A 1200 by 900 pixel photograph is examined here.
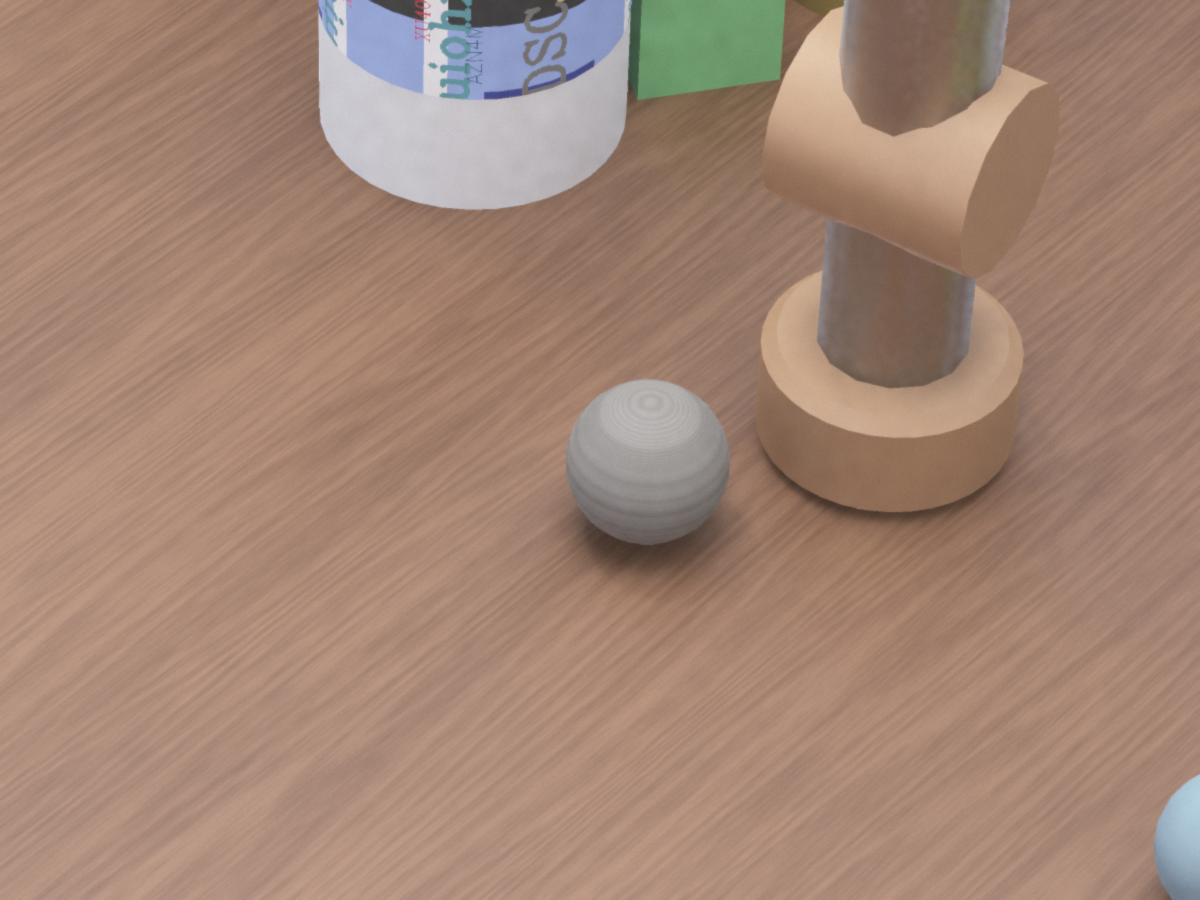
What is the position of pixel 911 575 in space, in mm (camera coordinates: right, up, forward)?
(81, -33, 1313)

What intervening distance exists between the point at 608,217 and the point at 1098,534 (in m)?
0.178

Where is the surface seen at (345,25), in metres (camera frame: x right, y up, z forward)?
(-0.070, 0.117, 1.390)

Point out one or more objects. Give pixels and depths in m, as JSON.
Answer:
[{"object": "ball", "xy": [647, 461], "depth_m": 1.289}]

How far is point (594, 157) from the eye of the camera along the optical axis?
4.665ft

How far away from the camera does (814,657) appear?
1291 millimetres

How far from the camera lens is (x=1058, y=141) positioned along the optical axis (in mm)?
1442

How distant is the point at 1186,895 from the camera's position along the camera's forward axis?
3.971ft

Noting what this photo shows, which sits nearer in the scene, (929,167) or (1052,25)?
(929,167)

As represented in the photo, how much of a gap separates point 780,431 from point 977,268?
0.081 m

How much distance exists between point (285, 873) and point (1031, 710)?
19.6 cm

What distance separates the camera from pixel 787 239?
140.7 centimetres

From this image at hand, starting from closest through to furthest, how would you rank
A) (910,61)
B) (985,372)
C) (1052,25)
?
(910,61), (985,372), (1052,25)

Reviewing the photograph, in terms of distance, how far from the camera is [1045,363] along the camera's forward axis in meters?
1.374

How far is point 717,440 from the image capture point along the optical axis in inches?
51.17

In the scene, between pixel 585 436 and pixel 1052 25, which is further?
pixel 1052 25

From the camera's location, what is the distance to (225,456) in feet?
4.389

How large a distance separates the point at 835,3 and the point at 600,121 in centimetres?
9.9
